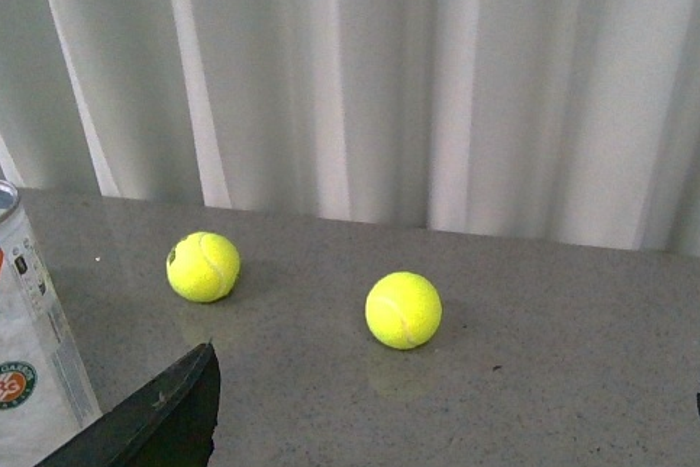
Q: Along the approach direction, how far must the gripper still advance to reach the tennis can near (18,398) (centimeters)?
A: about 15.2 centimeters
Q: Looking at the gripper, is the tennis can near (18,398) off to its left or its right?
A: left
